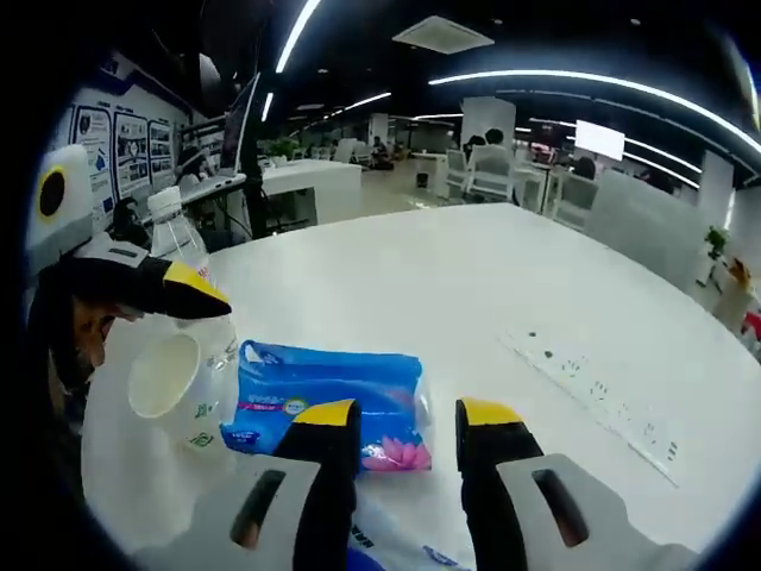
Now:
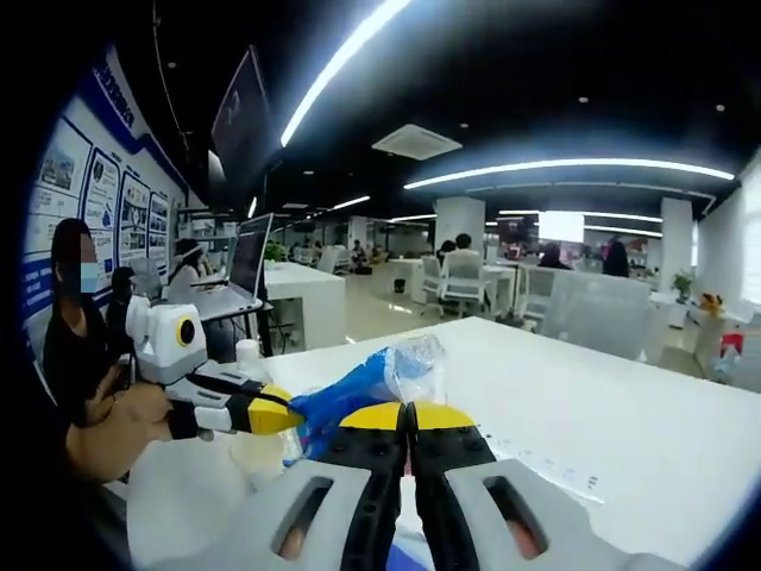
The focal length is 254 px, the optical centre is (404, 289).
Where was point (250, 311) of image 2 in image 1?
[231, 187]
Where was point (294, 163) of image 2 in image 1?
[306, 60]
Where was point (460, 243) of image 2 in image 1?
[490, 138]
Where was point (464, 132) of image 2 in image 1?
[496, 28]
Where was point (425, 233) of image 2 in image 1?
[450, 133]
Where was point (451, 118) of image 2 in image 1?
[482, 14]
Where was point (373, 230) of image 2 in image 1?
[395, 127]
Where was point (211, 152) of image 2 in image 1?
[201, 55]
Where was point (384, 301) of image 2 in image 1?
[405, 195]
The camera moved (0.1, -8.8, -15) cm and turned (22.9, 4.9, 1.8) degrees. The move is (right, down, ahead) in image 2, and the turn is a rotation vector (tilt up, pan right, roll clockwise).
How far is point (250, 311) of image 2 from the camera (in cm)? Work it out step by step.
Same point in image 1: (231, 187)
Lens distortion: too large to triangulate
Depth by eye ≈ 56.3 cm
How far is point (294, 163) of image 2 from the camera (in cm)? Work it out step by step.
Same point in image 1: (306, 60)
Lens distortion: too large to triangulate
Depth by eye ≈ 389.6 cm
